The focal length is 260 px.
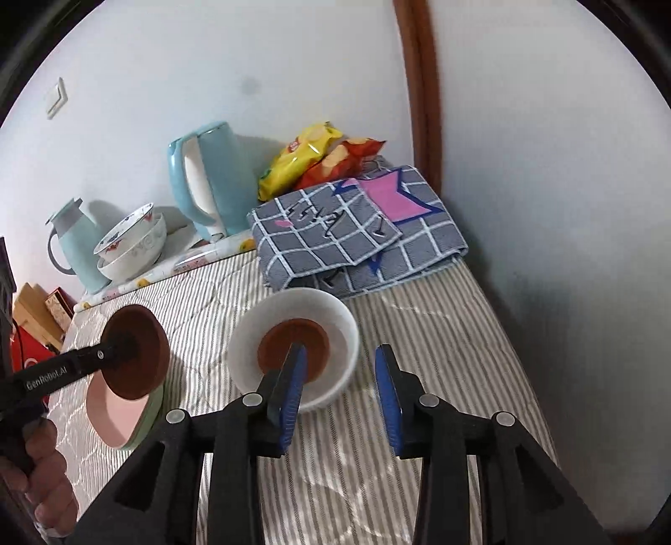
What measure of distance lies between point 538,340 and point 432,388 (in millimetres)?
248

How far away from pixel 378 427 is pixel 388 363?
5.83 inches

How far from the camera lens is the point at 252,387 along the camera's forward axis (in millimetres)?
204

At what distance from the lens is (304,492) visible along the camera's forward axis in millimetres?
174

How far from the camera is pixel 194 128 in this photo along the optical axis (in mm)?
395

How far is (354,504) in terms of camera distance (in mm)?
162

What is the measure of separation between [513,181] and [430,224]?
162 millimetres

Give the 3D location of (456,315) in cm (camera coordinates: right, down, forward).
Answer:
(13.0, 3.4, 27.0)

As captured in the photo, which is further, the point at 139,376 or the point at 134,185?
the point at 134,185

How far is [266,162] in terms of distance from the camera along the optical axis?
0.490 m

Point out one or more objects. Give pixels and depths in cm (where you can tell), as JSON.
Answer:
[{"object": "pink plate", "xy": [115, 415]}, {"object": "folded grey checked cloth", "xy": [357, 235], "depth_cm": 33.0}, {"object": "green plate", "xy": [153, 413], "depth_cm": 22.0}]

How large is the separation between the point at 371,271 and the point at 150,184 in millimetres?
541

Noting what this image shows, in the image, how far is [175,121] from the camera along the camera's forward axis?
37.0 centimetres

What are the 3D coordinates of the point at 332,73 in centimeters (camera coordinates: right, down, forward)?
(-1.6, -41.7, 38.0)

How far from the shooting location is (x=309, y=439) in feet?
0.686

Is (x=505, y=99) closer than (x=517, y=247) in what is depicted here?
Yes

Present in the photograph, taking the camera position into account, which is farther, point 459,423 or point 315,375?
point 315,375

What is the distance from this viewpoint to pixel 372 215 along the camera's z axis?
1.089 ft
